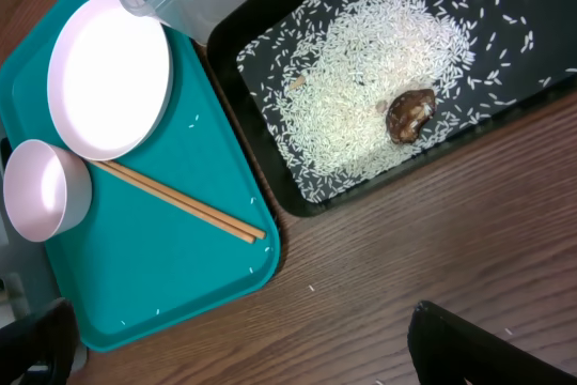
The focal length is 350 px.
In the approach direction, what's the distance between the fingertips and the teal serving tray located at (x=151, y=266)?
About 248 millimeters.

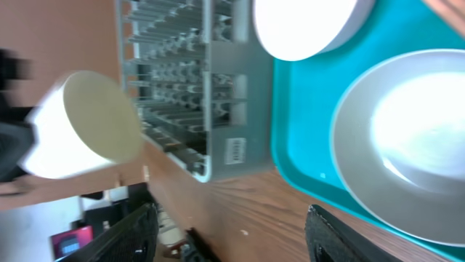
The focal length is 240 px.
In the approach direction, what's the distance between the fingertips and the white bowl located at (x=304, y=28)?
About 173 millimeters.

